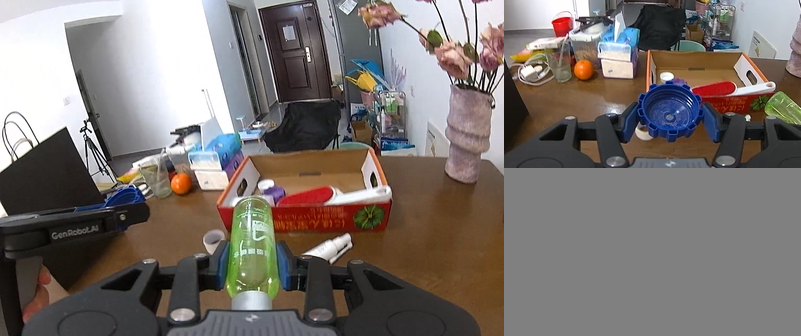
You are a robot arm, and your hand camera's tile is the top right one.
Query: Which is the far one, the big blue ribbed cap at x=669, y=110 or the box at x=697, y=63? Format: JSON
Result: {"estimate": "box"}
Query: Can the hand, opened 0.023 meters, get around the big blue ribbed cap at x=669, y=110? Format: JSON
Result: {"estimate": false}
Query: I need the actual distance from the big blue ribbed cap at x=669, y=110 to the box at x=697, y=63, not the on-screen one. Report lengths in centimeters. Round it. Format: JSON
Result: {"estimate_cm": 49}
